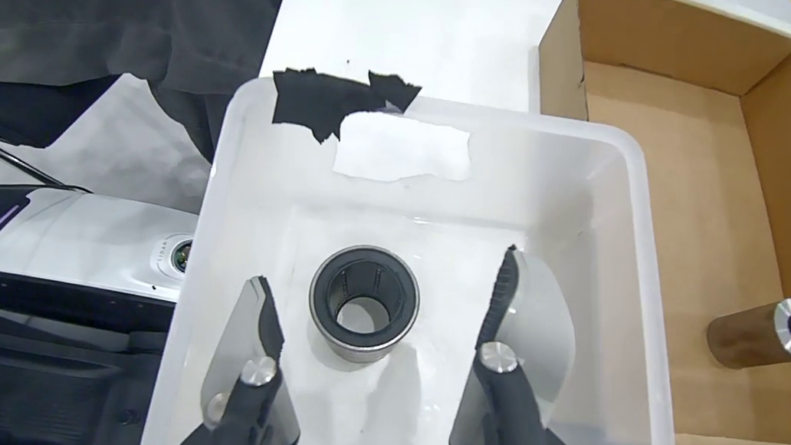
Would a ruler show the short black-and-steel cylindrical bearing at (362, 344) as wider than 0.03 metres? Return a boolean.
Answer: true
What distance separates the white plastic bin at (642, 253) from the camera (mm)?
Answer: 162 millimetres
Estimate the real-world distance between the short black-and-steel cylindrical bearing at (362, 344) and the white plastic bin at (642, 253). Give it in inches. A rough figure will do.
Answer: 5 inches
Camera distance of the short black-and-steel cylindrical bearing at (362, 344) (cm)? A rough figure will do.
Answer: 17 centimetres
